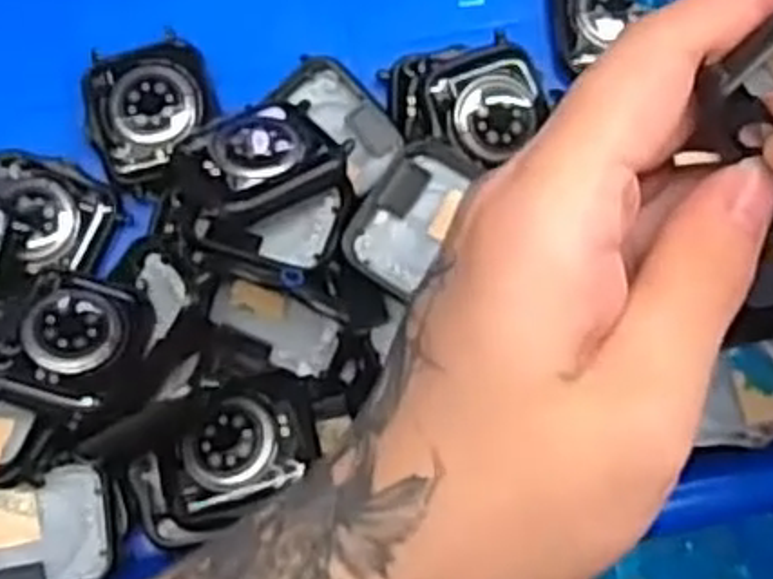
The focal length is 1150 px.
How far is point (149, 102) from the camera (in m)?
0.340
